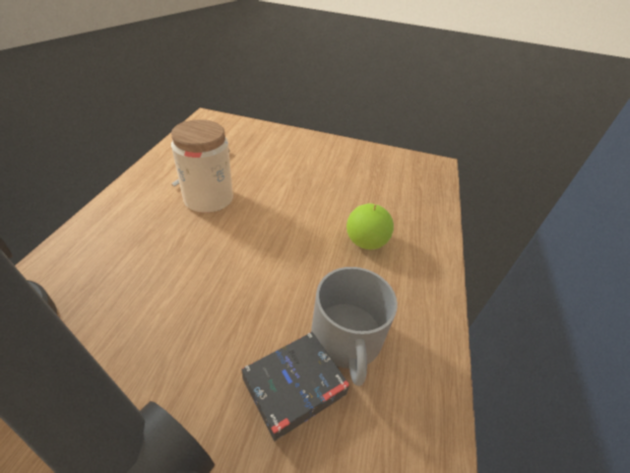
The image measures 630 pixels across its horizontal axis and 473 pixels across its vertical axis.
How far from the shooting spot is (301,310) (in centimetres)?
47.8

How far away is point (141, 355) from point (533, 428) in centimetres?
73.2

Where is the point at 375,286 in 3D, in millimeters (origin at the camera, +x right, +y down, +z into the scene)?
(74, 61, 441)

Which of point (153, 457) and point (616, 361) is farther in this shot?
point (616, 361)

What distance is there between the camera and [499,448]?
81.2cm

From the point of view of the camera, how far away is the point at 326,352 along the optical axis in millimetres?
409

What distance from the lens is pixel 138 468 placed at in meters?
0.259

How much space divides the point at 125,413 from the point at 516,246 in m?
1.603

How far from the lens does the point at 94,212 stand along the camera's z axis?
0.581 meters

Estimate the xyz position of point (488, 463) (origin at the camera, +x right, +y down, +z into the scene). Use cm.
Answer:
(40.8, 53.3, 84.5)

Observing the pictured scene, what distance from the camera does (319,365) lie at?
398mm

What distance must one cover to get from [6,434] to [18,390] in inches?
7.31

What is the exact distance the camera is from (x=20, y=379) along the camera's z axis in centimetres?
23.1

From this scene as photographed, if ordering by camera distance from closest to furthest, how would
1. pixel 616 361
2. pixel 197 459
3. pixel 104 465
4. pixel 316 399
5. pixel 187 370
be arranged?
1. pixel 104 465
2. pixel 197 459
3. pixel 316 399
4. pixel 187 370
5. pixel 616 361

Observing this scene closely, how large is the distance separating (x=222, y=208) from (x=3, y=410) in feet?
1.335

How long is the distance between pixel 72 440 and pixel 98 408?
0.023 meters

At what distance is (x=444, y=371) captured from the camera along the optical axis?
17.02 inches

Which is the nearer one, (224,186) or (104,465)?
(104,465)

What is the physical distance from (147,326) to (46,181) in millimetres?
1536

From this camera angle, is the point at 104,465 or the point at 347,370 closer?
the point at 104,465

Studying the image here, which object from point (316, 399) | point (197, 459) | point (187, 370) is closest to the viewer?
point (197, 459)

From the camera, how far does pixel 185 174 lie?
0.547m

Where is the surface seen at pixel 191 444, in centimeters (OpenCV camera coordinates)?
(-9.6, 16.1, 27.9)
